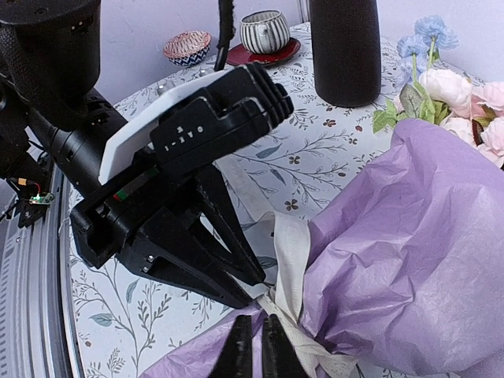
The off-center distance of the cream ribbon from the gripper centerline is 1.6 centimetres right.
